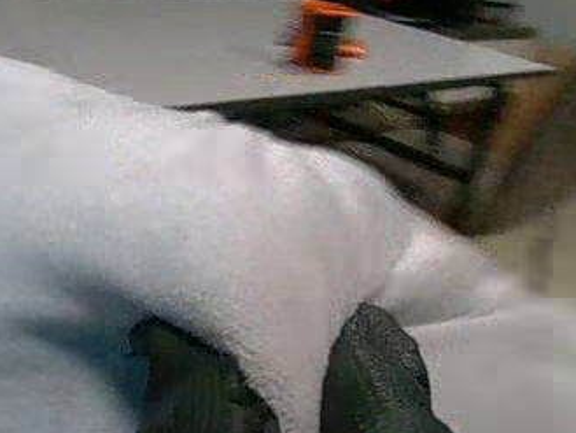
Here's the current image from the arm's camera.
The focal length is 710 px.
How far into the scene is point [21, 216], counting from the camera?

Around 94 mm.

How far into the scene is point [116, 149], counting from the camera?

Around 97 mm.

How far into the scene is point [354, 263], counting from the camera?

Around 91 mm.

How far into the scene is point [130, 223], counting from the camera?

Around 83 mm.

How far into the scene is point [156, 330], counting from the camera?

Around 78 mm.

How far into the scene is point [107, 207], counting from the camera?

Around 87 mm.

